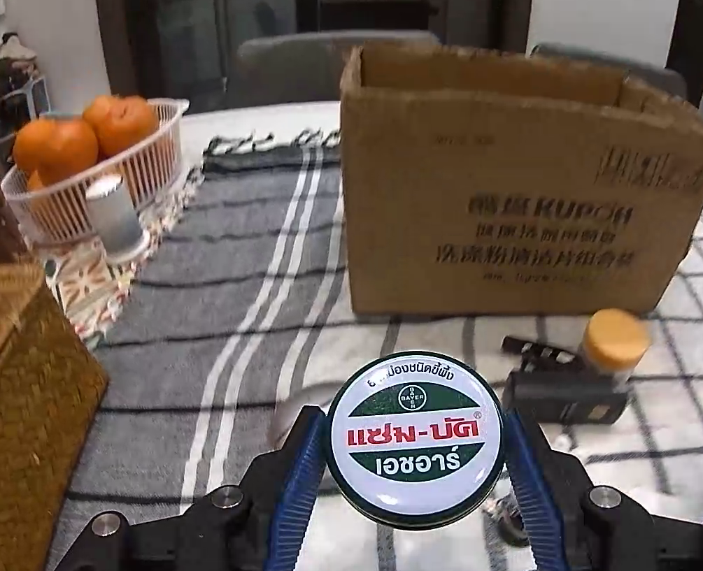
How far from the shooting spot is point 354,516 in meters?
0.188

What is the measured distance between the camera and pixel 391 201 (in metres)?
0.222

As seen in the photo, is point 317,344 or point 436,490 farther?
point 317,344

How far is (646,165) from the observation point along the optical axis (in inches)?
7.43

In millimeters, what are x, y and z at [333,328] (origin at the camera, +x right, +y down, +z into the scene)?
(-12, 28, 283)

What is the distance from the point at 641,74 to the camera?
622mm

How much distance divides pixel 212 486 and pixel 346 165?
0.592 feet

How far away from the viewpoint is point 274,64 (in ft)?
2.132

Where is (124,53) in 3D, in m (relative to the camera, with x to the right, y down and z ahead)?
(-0.925, -0.909, 1.348)

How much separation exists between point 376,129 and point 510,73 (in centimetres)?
17.4

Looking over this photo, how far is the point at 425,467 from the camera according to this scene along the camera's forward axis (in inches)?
3.83

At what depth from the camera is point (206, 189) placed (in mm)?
447

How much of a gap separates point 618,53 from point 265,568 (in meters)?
1.725

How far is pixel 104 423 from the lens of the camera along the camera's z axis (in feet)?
0.768

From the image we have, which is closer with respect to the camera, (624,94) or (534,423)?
(534,423)

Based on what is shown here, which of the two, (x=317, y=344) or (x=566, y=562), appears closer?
(x=566, y=562)

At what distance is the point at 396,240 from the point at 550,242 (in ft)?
0.298

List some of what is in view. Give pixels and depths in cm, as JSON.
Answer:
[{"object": "jar", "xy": [614, 346], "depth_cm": 20.5}, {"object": "round tin", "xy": [415, 439], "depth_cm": 10.2}]
